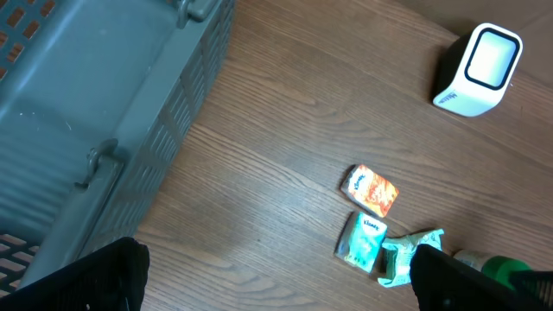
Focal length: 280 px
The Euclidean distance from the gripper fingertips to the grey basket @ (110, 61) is 41.6 centimetres.
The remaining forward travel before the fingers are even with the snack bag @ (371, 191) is 28.5 centimetres.
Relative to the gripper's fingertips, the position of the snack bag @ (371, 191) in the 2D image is higher.
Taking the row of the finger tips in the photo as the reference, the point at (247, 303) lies below it.
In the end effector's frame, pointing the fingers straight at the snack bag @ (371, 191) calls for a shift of 14.1 centimetres to the right and 16.0 centimetres down.
